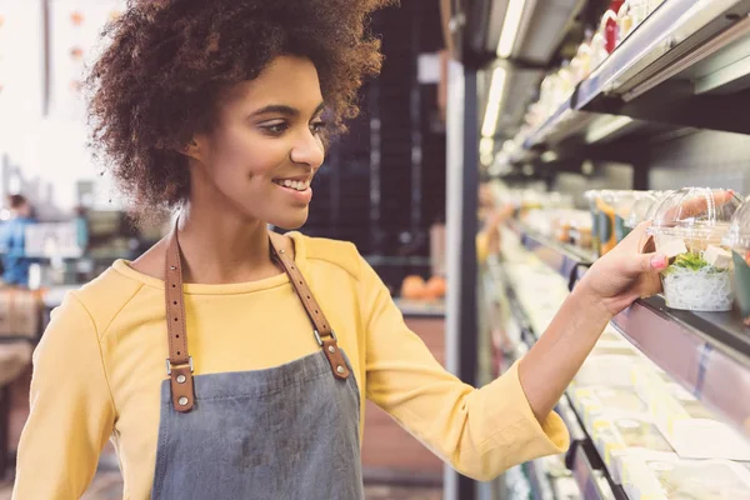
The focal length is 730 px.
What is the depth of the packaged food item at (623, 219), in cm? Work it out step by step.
Endpoints: (622, 190), (622, 239)
True span: about 9.3 cm
Span in the image = 239 - 190 = 49 px
Depth = focal length * true span / span in the image = 730 * 9.3 / 49 = 138.6 cm
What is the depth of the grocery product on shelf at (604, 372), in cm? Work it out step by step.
Endpoints: (572, 381), (631, 383)
True span: about 14.4 cm
Span in the image = sqrt((631 - 572)^2 + (383 - 381)^2) = 59 px
Depth = focal length * true span / span in the image = 730 * 14.4 / 59 = 178.2 cm
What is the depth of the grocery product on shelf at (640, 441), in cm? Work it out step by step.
Endpoints: (591, 423), (621, 476)
True span: about 11.5 cm
Span in the image = sqrt((621 - 591)^2 + (476 - 423)^2) = 61 px
Depth = focal length * true span / span in the image = 730 * 11.5 / 61 = 137.6 cm
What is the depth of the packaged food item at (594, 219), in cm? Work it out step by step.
Endpoints: (592, 189), (598, 256)
True span: about 15.1 cm
Span in the image = sqrt((598 - 592)^2 + (256 - 189)^2) = 67 px
Depth = focal length * true span / span in the image = 730 * 15.1 / 67 = 164.5 cm
